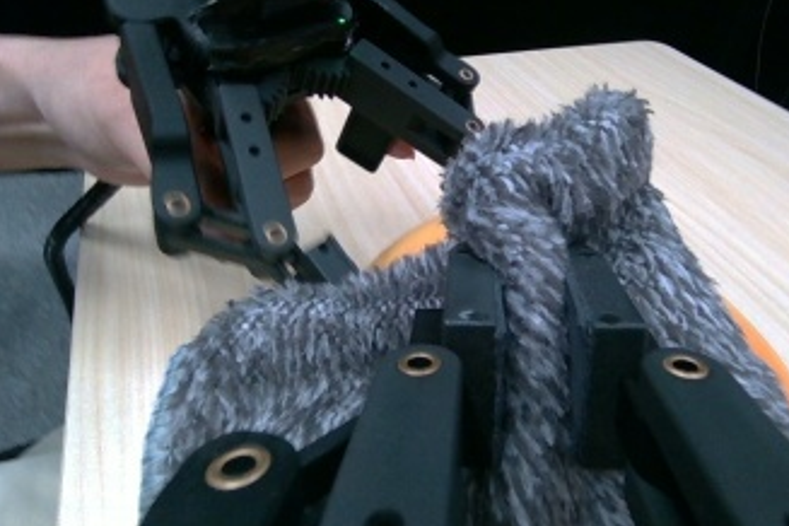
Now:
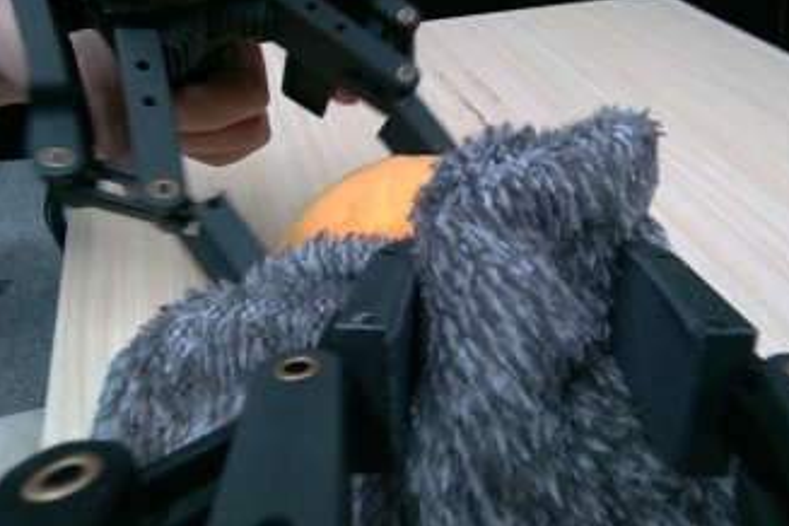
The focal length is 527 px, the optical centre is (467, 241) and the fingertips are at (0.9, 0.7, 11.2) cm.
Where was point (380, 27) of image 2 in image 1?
[440, 85]
